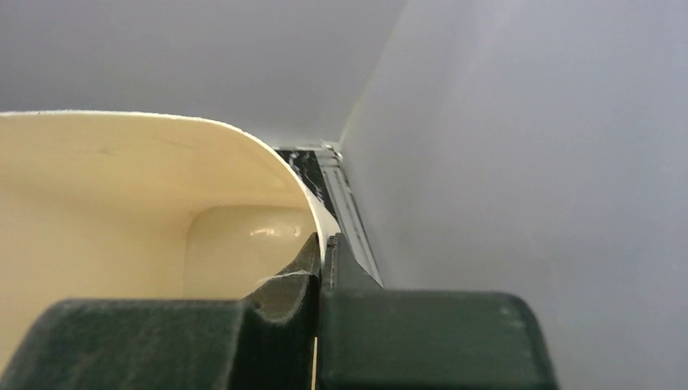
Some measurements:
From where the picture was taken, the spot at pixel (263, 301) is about 3.0 in away.
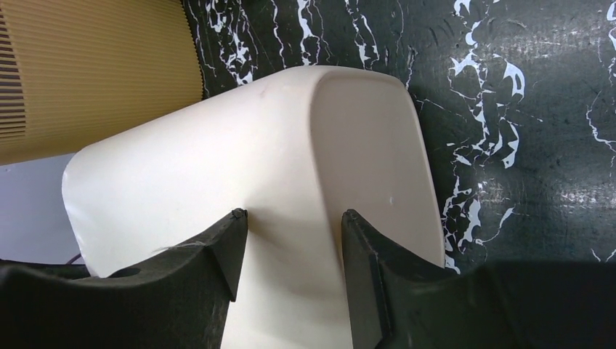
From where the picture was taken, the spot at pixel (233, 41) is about 15.2 in away.
